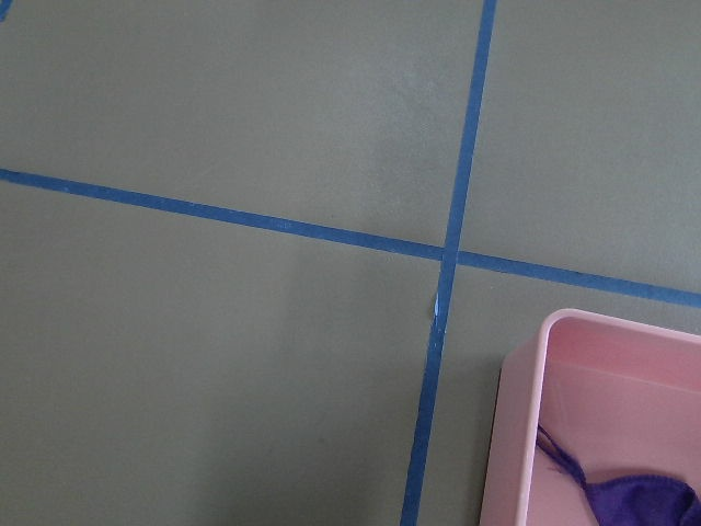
- How far is the surface at (x=206, y=354) from me, looking through this camera? (in cm)
- 34.3 centimeters.
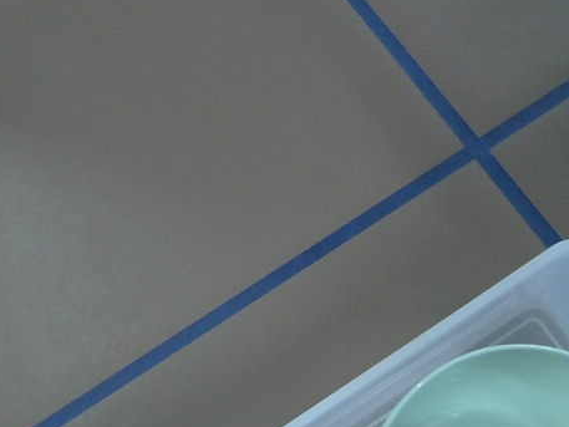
- How far is the surface at (x=110, y=91) from me, looking through this camera? (in cm)
- 43.7 centimeters.
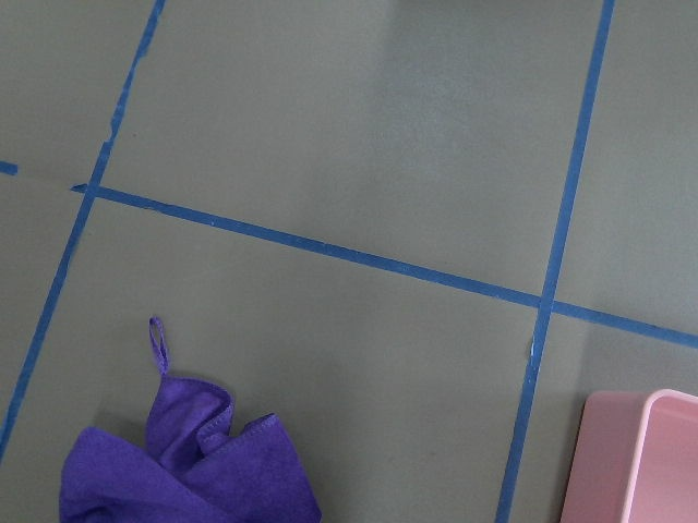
- How far is the surface at (x=617, y=373) from me, looking through this camera? (in cm)
- 40.5 centimeters.
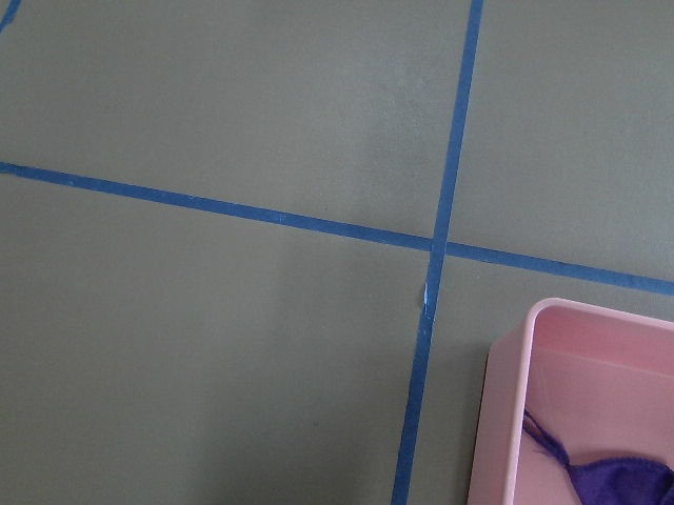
- How far is the surface at (x=444, y=222) from me, looking through this camera? (in cm)
- 36.3 centimeters.
